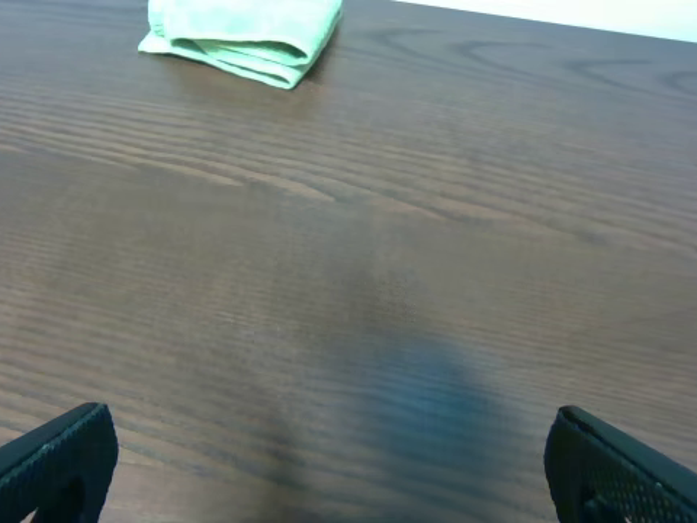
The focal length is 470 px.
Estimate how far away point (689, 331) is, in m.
0.263
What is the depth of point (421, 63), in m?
0.443
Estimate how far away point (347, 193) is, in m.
0.318
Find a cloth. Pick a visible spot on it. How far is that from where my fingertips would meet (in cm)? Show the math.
Where the fingertips would meet: at (323, 429), depth ≈ 9.5 cm
Cloth: at (260, 38), depth ≈ 38.2 cm
Ahead = object depth − fingertip depth = 38.2 − 9.5 = 28.7 cm
Right of the fingertips ≈ -5.4 cm
Down from the fingertips ≈ -21.6 cm
Straight-line distance = √(ahead² + right² + down²) = √(28.7² + (-5.4)² + (-21.6)²) = 36.3 cm
